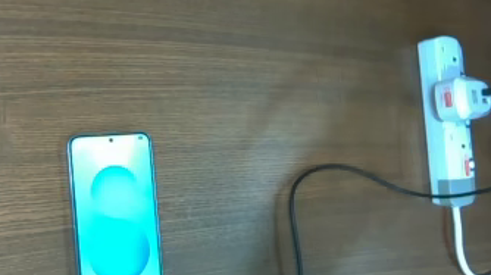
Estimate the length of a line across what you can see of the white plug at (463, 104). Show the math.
Physical span ≈ 5.0 cm
Edges: (463, 77), (463, 121)
Apparent span = 121 - 77 = 44 px
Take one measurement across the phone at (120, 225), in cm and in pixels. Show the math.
Physical span ≈ 6.8 cm
Edges: (75, 229), (157, 222)
Apparent span = sqrt((157 - 75)^2 + (229 - 222)^2) = 82 px
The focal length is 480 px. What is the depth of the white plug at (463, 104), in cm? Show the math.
Distance = focal length * physical span / apparent span = 480 * 5.0 / 44 = 54.5 cm
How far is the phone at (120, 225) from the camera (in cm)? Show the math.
Distance = focal length * physical span / apparent span = 480 * 6.8 / 82 = 39.8 cm
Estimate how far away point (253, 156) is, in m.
0.46
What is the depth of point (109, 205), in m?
0.38
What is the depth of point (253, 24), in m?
0.48
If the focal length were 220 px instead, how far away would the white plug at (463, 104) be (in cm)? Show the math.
Distance = focal length * physical span / apparent span = 220 * 5.0 / 44 = 25.0 cm
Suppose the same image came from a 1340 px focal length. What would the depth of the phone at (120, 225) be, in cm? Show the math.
Distance = focal length * physical span / apparent span = 1340 * 6.8 / 82 = 111.1 cm
